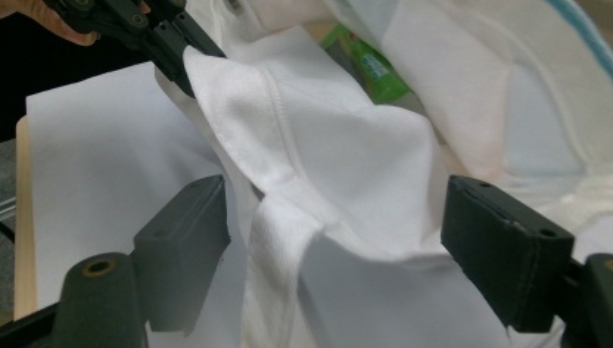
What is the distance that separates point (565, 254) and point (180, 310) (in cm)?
7.8

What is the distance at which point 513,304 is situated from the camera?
6.9cm

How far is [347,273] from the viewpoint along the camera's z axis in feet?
0.745

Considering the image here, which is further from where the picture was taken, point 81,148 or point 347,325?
point 81,148

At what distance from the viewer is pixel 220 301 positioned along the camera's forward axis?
0.217 meters

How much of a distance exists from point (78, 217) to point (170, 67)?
0.176 meters

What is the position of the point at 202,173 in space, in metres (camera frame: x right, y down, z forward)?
(-0.095, -0.001, 0.294)

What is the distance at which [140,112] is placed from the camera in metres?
0.354

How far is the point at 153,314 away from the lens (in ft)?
0.209

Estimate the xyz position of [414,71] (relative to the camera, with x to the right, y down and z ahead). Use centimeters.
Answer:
(7.1, -6.7, 20.9)

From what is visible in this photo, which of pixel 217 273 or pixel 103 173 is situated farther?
pixel 103 173

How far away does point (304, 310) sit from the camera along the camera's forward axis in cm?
21.1

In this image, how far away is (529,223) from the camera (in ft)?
0.223

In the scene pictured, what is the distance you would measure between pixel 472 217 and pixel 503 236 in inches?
0.40

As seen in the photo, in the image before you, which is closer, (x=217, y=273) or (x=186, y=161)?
(x=217, y=273)

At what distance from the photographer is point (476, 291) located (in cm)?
21.5

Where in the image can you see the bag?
[341, 167]

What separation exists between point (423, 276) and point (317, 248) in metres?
0.077
